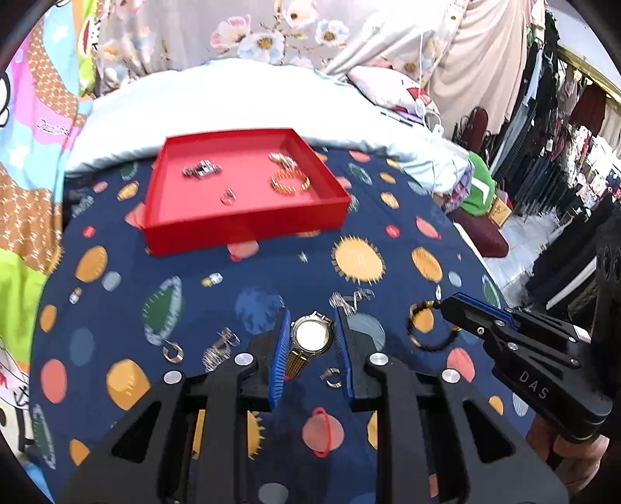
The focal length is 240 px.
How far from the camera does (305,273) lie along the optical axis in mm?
261

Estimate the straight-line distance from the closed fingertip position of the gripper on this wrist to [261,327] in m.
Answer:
0.10

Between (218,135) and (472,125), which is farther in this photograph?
(472,125)

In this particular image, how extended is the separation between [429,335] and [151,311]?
0.30 metres

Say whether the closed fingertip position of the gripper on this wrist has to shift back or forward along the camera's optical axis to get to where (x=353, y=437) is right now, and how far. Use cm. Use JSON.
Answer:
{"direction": "forward", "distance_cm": 2.5}

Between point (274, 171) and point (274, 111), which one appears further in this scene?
point (274, 111)

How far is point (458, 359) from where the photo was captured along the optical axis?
8.63 inches

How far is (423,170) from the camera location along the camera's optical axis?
585 millimetres

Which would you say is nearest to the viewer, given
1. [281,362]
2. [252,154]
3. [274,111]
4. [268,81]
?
[281,362]

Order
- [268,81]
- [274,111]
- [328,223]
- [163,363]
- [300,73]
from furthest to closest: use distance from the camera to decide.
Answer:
[300,73], [268,81], [274,111], [328,223], [163,363]

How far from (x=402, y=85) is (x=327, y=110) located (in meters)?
0.54

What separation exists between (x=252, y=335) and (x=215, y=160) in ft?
1.04

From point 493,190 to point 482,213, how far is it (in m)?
0.15

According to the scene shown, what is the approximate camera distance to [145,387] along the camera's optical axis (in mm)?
143

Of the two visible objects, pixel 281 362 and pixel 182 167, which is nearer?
pixel 281 362

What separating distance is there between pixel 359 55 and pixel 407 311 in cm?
123.9

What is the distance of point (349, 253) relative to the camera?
0.29 m

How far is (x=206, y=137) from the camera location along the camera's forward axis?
0.36 meters

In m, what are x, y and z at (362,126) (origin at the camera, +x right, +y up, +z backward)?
(0.142, 0.342, -0.577)

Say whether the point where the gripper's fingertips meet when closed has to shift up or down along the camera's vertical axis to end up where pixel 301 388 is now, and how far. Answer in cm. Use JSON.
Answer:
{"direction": "down", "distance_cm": 8.2}

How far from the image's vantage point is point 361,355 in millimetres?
80

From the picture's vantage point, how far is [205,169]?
339 mm

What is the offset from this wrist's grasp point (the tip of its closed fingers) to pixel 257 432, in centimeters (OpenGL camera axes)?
(-4.2, -10.9, -1.7)

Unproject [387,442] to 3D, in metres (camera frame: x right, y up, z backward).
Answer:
(0.018, -0.045, -0.040)

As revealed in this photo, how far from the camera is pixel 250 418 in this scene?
15.4cm

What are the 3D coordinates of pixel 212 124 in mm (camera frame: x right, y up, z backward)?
(-198, 259, -406)

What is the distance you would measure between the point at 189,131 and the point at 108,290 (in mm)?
335
